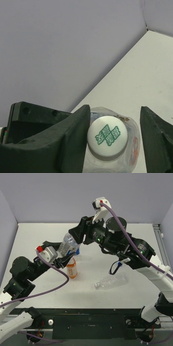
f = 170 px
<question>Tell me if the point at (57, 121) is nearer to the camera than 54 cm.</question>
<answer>yep</answer>
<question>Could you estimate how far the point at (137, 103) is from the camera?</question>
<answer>about 69.0 cm</answer>
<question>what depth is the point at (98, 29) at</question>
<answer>about 73.9 cm</answer>
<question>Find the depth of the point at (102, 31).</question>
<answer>about 75.2 cm</answer>
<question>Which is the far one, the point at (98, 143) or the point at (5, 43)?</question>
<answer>the point at (5, 43)</answer>
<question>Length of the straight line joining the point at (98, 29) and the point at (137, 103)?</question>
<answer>about 35.2 cm</answer>
